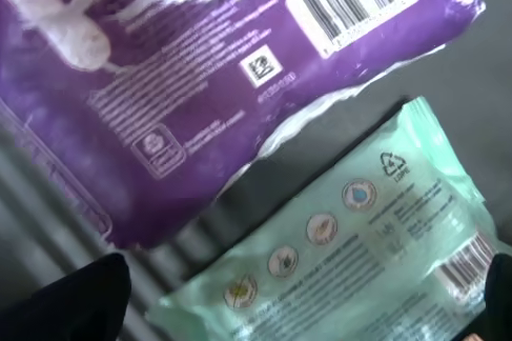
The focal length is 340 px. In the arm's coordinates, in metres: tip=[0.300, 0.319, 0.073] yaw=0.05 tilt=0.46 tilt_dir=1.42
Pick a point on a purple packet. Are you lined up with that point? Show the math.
Purple packet: pixel (173, 87)
Where the gripper would land: (289, 235)
Gap right in the picture ≈ -0.033 m
Gap up in the picture ≈ 0.050 m
Picture right, in the arm's axes = (cos(yaw), sin(yaw)) = (cos(0.05), sin(0.05)) = (0.999, 0.050)
Picture up, in the arm's axes = (-sin(yaw), cos(yaw)) = (-0.050, 0.999)
Move = gap right × picture right + gap up × picture up = -0.033 × (0.999, 0.050) + 0.050 × (-0.050, 0.999) = (-0.035, 0.048) m
New position = tip + move = (0.300, 0.319) + (-0.035, 0.048) = (0.265, 0.367) m
Length of the move = √((-0.035)² + 0.048²) = 0.059 m
Lined up (within 0.02 m)? 0.059 ≥ 0.02, so no
